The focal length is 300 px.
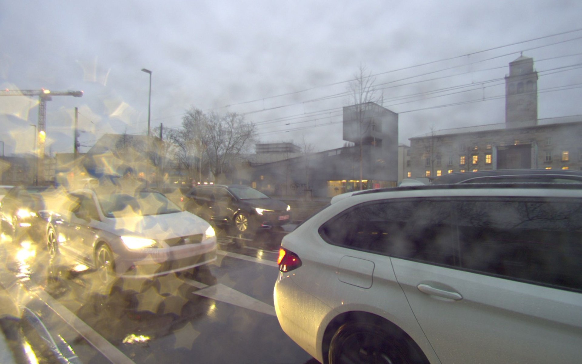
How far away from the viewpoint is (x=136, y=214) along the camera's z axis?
6.13 meters

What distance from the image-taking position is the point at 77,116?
34229mm

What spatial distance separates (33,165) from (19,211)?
3742 cm

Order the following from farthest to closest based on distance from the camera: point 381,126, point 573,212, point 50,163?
point 381,126 → point 50,163 → point 573,212

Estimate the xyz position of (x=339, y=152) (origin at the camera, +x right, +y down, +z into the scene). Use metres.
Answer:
(8.14, -4.16, 45.95)

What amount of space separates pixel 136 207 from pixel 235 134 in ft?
241

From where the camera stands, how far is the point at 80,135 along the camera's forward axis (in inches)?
1334

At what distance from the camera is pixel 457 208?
1.84 m

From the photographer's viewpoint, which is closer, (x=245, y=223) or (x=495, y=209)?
(x=495, y=209)

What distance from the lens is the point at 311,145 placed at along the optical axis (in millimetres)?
25993

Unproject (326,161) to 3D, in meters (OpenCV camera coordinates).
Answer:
(6.29, -2.96, 47.52)

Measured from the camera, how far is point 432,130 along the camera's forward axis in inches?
801

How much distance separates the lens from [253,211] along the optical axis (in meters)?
8.92

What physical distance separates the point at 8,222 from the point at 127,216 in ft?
20.6

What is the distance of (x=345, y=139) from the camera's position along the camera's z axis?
4546 centimetres

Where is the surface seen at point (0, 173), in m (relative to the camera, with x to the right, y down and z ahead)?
(-50.83, -1.23, 53.82)

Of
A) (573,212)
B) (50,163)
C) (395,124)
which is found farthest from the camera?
(395,124)

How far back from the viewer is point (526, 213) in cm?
161

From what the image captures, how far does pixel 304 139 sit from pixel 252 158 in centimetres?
5364

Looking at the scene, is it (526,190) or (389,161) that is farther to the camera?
(389,161)

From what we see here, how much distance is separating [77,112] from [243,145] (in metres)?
47.0

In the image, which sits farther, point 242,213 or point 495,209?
point 242,213

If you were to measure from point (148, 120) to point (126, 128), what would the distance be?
5.81 meters
